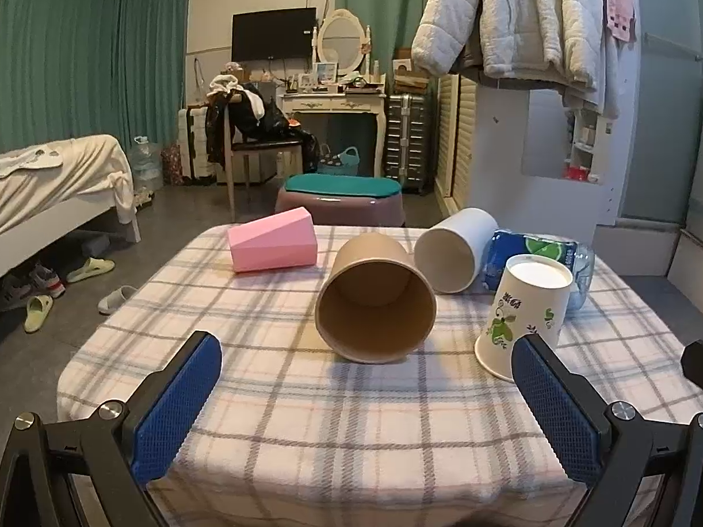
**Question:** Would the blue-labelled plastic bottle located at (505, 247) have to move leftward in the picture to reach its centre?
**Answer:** yes

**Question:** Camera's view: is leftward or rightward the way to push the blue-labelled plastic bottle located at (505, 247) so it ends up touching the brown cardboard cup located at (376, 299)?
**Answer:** leftward

